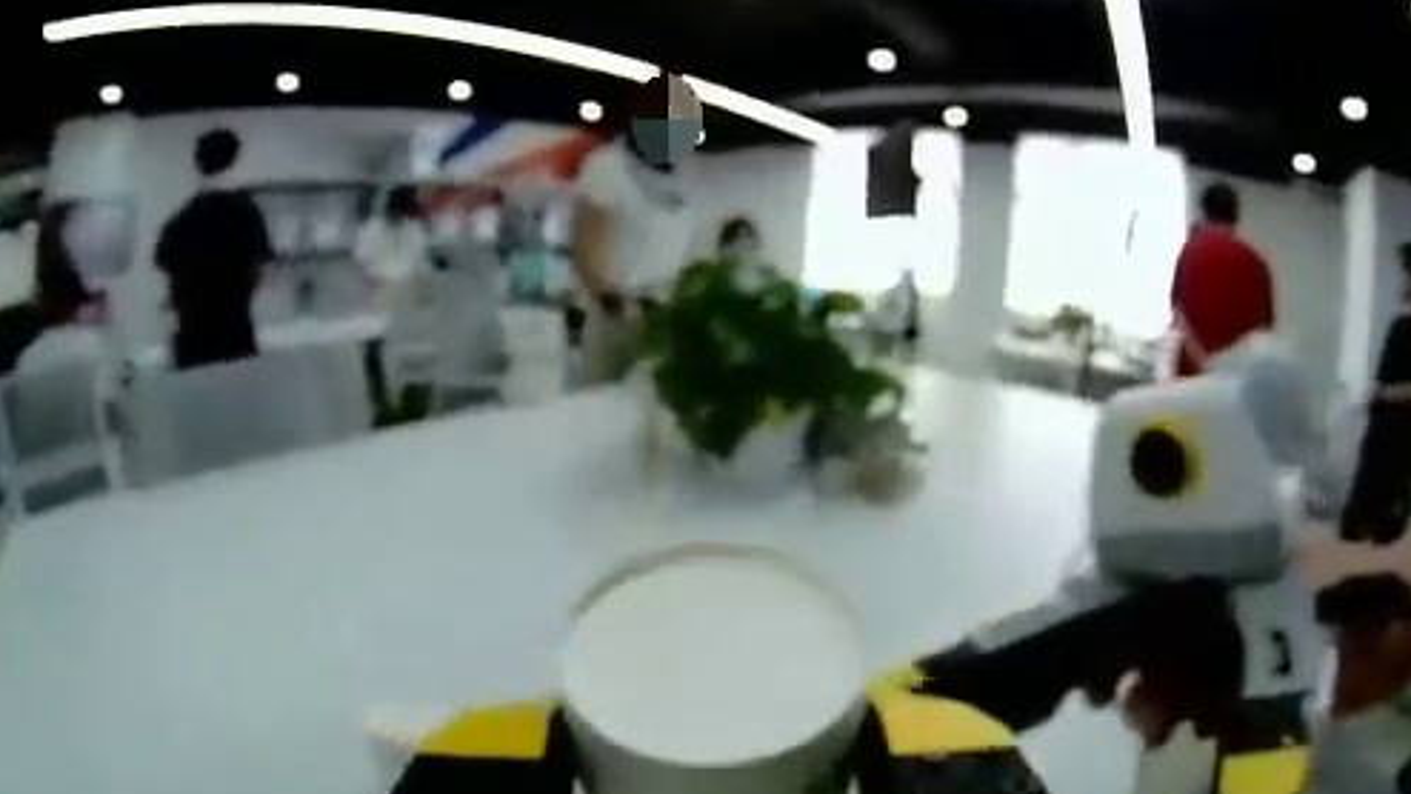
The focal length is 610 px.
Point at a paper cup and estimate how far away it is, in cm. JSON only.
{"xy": [709, 661], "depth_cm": 9.2}
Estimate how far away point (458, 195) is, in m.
4.803
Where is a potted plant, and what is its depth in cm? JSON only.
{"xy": [746, 361], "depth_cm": 73.4}
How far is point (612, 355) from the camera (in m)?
1.577
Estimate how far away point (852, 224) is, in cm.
558.4
